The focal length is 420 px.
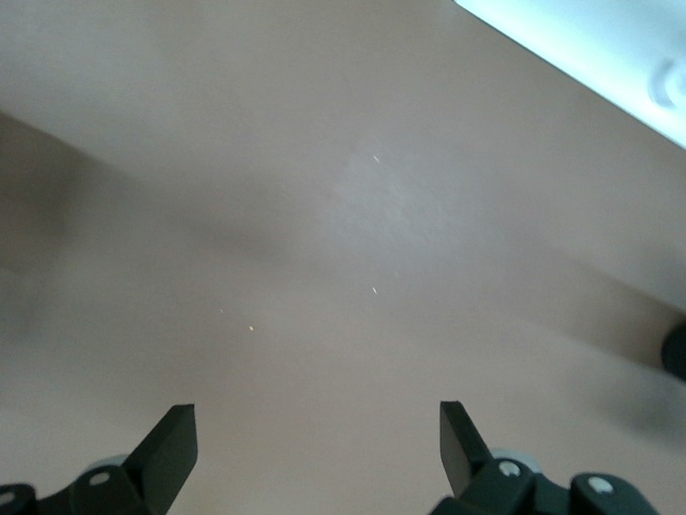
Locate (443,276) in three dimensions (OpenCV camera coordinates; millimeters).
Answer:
(134, 23, 568)

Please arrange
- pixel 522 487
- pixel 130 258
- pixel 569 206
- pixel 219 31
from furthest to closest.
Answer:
pixel 569 206
pixel 130 258
pixel 219 31
pixel 522 487

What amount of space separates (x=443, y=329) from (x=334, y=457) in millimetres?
244

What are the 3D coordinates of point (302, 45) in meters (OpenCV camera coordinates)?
(-0.052, -0.259, 0.500)

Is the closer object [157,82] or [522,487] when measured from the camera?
[522,487]

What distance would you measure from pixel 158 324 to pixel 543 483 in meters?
0.532

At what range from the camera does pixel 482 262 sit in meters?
0.570

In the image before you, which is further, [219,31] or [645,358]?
[645,358]

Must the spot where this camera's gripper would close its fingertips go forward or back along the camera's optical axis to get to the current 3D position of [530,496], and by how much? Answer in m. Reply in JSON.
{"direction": "back", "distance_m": 0.067}

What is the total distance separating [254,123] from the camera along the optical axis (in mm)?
511

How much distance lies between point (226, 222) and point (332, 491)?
42.2cm

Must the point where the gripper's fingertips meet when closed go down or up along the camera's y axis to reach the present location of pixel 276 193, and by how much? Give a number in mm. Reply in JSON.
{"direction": "up", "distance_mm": 143}

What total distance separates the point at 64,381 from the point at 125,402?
8.3cm

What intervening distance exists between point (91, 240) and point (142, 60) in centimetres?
22.8

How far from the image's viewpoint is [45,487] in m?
0.569

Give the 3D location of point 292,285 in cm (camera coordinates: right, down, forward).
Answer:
(-7.1, 3.5, 55.2)

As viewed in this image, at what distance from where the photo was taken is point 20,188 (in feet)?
1.637

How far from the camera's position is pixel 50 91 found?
48.3 centimetres

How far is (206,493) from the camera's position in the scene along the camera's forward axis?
59.3 centimetres

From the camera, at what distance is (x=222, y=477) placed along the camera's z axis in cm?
59.1

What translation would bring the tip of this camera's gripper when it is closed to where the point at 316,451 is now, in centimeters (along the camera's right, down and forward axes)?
(-3.1, 21.7, 43.3)

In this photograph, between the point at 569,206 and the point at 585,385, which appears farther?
the point at 585,385

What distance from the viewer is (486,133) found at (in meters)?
0.539

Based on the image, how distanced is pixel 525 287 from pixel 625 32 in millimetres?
348

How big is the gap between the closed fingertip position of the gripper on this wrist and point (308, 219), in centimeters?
39.2

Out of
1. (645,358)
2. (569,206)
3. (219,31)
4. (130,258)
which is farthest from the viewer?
(645,358)

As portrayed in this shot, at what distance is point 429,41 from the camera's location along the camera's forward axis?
1.679ft
